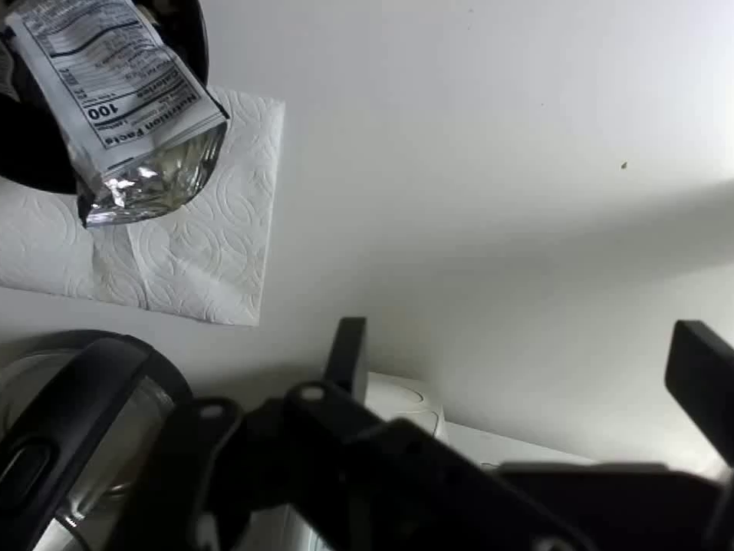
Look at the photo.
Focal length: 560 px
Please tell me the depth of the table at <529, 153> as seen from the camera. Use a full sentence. The table at <529, 153> appears at a camera distance of 0.395 metres.
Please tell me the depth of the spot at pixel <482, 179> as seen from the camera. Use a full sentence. The spot at pixel <482, 179> appears at a camera distance of 0.406 metres.
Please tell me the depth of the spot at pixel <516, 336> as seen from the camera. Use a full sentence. The spot at pixel <516, 336> appears at a camera distance of 0.462 metres.
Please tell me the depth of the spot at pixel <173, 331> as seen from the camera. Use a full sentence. The spot at pixel <173, 331> appears at a camera distance of 0.474 metres.
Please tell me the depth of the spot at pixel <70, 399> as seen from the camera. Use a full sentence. The spot at pixel <70, 399> appears at a camera distance of 0.310 metres.
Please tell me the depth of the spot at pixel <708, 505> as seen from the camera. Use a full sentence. The spot at pixel <708, 505> appears at a camera distance of 0.082 metres.
